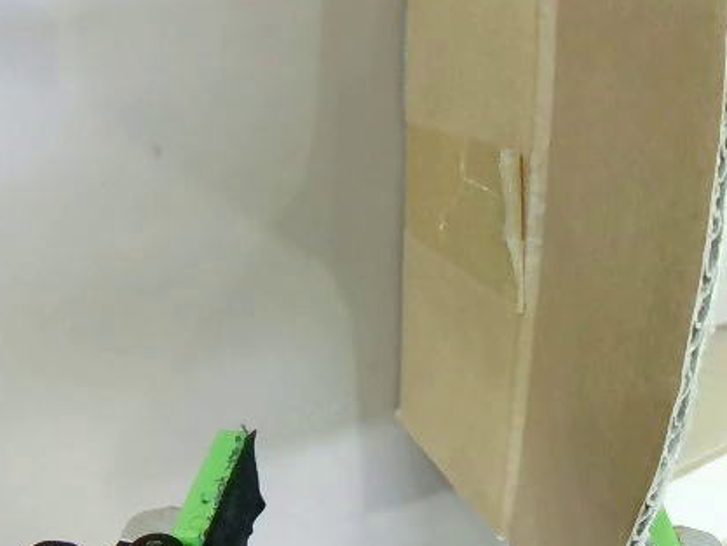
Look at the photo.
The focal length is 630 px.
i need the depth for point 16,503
25 cm
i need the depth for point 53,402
25 cm
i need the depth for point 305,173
26 cm
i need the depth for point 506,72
16 cm
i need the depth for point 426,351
26 cm
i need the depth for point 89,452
26 cm
